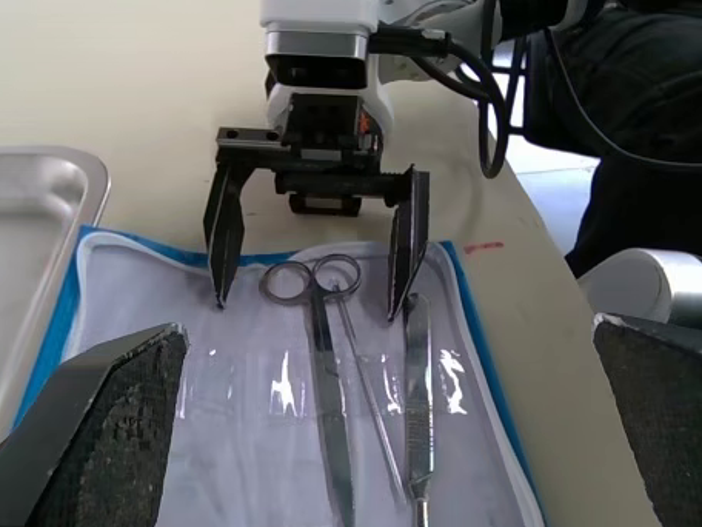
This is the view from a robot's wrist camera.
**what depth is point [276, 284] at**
I'd estimate 26.8 centimeters.

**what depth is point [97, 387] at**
I'd estimate 6.7 centimeters.

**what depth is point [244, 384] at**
I'd estimate 22.7 centimeters.

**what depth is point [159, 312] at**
I'd estimate 24.8 centimeters.

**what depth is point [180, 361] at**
I'd estimate 9.8 centimeters.

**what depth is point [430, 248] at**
I'd estimate 29.1 centimeters.

